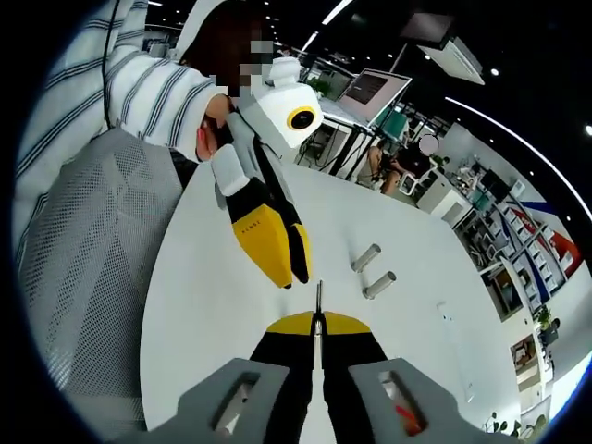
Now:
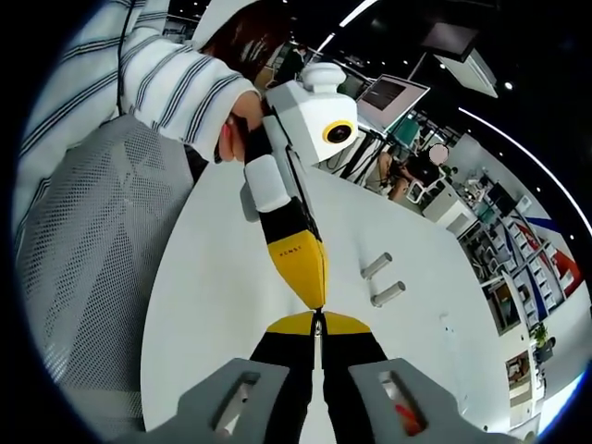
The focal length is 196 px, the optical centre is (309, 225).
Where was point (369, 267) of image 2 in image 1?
[359, 260]
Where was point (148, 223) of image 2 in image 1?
[141, 232]
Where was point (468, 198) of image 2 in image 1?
[461, 186]
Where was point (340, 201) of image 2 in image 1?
[328, 197]
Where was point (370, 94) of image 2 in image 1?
[354, 90]
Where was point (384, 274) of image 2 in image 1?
[374, 265]
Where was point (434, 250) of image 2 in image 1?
[427, 240]
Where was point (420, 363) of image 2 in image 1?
[419, 354]
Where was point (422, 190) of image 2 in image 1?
[414, 181]
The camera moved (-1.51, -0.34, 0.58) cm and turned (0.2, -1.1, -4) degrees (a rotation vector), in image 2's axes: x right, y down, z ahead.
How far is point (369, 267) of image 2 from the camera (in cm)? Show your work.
Same point in image 1: (359, 260)
Lens distortion: small
Corrected for the turn = (359, 260) rotated by (-0.2, 1.1, 4) degrees = (360, 264)
Shift in x = 360 − 369 = -9 px, too small to triangulate
Depth by eye ≈ 33.5 cm
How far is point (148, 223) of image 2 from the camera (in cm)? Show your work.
Same point in image 1: (141, 232)
Lens distortion: too large to triangulate
Depth by eye ≈ 20.8 cm
